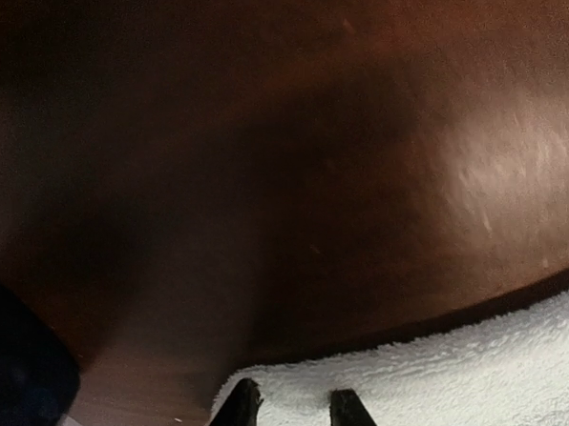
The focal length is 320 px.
The camera is separated from the spot at pixel (36, 408) by 92 mm.
The camera is separated from the spot at pixel (379, 252) by 61 mm.
The camera is separated from the spot at pixel (438, 360) by 71 mm.
The camera is separated from the spot at pixel (397, 413) by 84 mm.
The camera is separated from the spot at pixel (535, 334) by 62 mm.
The camera is separated from the spot at pixel (436, 230) by 56 mm.
Measured point to point, the spot at pixel (36, 408) and the spot at pixel (397, 413) are 146 mm apart.
The spot at pixel (57, 323) sits 106 mm from the camera.
